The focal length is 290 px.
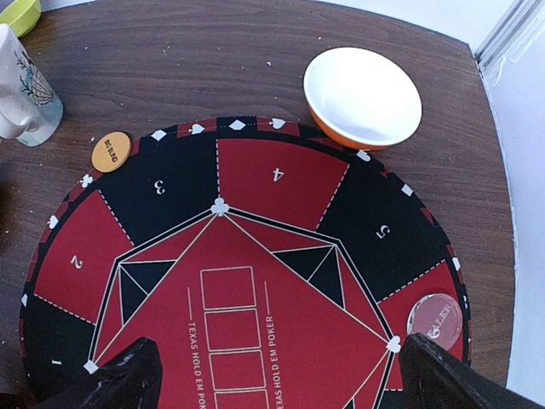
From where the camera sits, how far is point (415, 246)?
0.259m

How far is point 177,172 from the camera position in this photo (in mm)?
269

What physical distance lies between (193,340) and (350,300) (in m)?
0.142

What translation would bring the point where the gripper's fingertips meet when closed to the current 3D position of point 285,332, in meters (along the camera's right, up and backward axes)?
(0.006, -0.057, -0.139)

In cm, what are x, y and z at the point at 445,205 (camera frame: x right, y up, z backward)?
(18.4, -0.4, -27.8)

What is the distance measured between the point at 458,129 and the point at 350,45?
0.180 meters

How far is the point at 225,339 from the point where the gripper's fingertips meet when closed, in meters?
0.154

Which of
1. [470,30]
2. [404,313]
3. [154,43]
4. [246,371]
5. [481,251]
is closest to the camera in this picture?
[246,371]

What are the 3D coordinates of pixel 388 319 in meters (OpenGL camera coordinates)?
(0.103, -0.108, -0.237)

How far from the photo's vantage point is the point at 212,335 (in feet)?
0.742

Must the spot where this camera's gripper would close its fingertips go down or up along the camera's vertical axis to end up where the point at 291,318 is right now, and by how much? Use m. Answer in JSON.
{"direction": "down", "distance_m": 0.045}

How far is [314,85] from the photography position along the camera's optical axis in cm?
25.8

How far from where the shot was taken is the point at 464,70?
1.147ft

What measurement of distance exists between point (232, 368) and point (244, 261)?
0.316ft

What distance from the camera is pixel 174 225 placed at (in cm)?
25.3

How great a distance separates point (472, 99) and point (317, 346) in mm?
381

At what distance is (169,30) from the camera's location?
13.15 inches

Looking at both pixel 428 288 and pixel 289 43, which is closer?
pixel 428 288

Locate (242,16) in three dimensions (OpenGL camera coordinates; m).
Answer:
(-0.048, 0.259, -0.347)

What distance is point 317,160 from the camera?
0.280 meters

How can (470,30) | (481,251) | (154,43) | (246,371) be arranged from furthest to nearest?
(470,30) → (154,43) → (481,251) → (246,371)

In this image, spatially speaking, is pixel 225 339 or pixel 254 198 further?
pixel 254 198

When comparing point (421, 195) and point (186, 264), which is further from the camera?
point (421, 195)

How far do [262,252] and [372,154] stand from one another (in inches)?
5.97

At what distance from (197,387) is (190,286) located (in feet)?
0.301

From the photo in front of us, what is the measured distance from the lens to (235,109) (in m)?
0.296

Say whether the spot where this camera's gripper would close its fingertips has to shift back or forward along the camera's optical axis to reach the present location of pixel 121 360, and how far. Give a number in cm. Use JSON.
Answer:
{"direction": "back", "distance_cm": 2.0}
